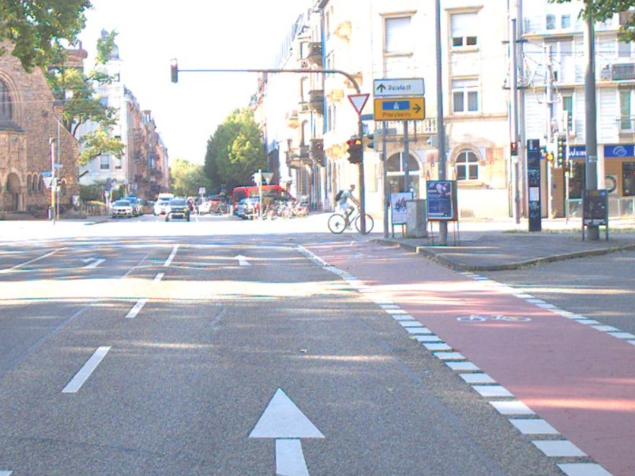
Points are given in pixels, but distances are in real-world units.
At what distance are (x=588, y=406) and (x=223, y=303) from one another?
901cm

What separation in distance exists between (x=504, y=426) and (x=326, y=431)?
1174 millimetres

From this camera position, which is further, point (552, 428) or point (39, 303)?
point (39, 303)

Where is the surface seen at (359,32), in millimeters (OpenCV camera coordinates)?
(2540, -11784, 76615)

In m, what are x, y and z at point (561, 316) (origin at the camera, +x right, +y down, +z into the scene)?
(2.89, 0.89, 15.20)

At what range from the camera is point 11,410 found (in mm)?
8838

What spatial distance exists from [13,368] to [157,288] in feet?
29.6

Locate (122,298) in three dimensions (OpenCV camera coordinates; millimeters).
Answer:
(-2820, 834, 18342)

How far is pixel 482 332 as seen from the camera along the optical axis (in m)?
13.7

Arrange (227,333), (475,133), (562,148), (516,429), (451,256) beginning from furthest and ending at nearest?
(475,133) > (562,148) > (451,256) > (227,333) > (516,429)

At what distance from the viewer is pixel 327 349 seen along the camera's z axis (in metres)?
12.3

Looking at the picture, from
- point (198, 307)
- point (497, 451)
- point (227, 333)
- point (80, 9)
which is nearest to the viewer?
point (497, 451)

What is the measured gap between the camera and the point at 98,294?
19.2 meters

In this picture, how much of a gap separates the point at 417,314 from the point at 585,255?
12.5 meters

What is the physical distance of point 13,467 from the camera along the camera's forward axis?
6997mm

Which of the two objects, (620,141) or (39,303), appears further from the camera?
(620,141)

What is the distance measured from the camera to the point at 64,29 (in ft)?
146

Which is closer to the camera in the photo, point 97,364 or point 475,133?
point 97,364

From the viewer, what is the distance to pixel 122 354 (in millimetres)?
11884

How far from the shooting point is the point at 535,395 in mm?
9651

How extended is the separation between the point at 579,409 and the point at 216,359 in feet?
12.1

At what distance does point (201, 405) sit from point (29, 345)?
417 cm

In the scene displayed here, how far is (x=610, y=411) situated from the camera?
8.97 meters
